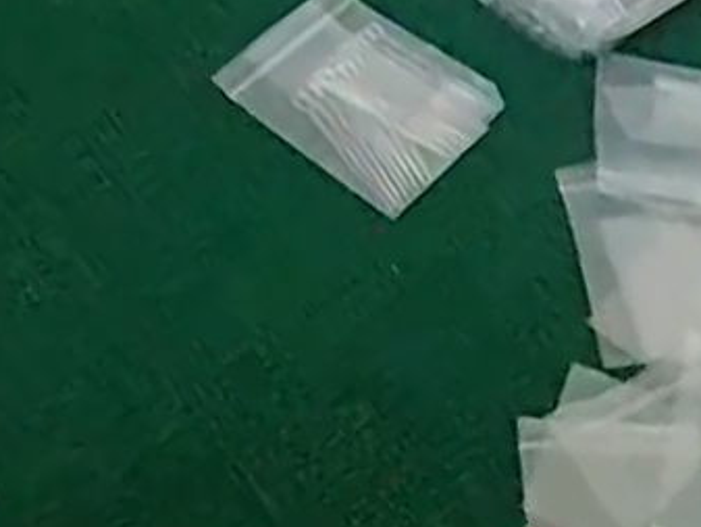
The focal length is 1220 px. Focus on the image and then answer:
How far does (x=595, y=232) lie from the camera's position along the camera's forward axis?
23.53 inches

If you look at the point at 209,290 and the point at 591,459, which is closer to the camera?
the point at 591,459

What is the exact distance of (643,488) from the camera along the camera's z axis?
0.504 meters

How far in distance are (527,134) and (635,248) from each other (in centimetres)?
8.4

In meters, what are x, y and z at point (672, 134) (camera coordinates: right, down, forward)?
(0.161, -0.064, 0.617)

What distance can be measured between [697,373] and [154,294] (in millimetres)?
251

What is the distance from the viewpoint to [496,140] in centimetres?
62.5

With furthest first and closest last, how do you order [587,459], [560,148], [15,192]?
[560,148]
[15,192]
[587,459]

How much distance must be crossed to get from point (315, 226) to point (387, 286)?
0.151 feet

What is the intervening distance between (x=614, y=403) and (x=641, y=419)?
0.55 inches

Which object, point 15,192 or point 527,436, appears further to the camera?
point 15,192

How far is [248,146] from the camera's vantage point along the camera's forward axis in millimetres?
610

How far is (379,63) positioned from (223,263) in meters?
0.145

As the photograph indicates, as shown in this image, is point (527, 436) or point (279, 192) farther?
point (279, 192)

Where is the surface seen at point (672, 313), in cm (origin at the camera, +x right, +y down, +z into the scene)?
(15.1, 2.3, 57.2)

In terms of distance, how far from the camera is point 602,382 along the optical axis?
54.1 centimetres

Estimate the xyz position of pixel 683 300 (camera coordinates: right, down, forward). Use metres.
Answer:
(0.157, 0.018, 0.576)

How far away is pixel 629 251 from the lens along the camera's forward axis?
59.2cm

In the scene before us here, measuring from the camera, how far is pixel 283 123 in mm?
615

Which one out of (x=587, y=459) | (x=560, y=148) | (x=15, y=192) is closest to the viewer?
(x=587, y=459)

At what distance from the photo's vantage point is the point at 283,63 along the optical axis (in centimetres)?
63.0

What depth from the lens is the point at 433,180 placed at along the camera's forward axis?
60.7 centimetres

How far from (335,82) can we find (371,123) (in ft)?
0.096
